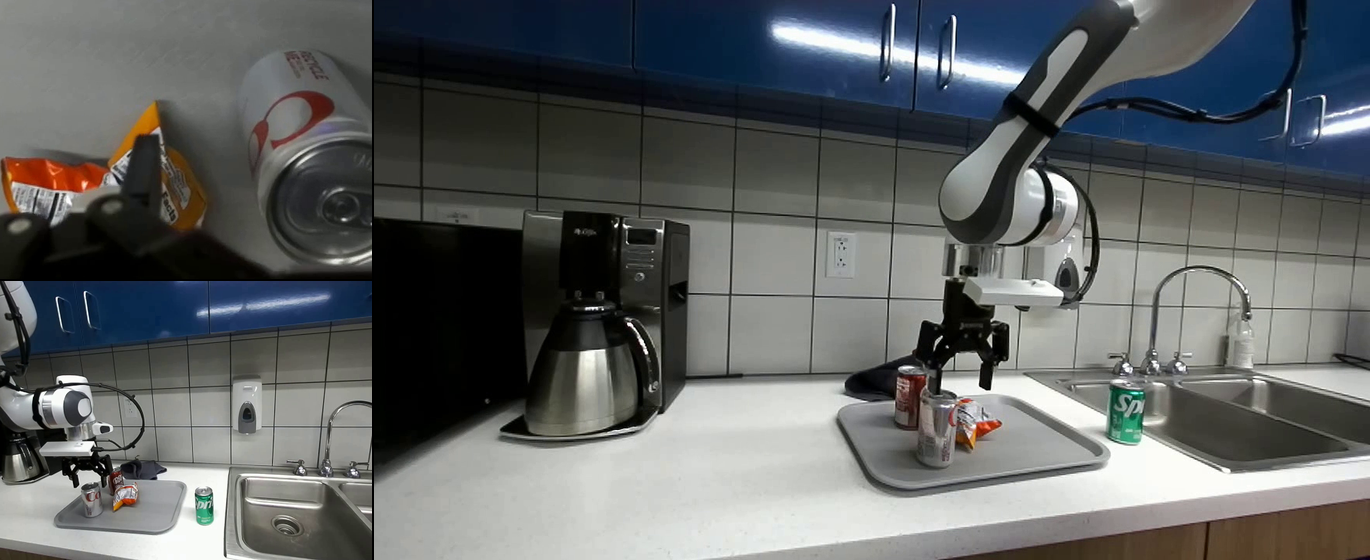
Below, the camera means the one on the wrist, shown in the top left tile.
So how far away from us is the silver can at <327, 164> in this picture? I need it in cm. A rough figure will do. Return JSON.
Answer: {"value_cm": 18}
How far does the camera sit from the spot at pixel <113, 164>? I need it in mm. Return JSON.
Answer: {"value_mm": 253}
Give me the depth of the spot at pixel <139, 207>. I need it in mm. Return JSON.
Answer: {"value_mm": 115}
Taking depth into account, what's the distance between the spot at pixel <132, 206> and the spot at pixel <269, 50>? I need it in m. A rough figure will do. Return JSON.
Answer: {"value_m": 0.17}
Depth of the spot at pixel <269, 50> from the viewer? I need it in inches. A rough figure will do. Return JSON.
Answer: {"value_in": 11}
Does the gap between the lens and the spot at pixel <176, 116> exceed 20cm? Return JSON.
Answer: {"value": true}
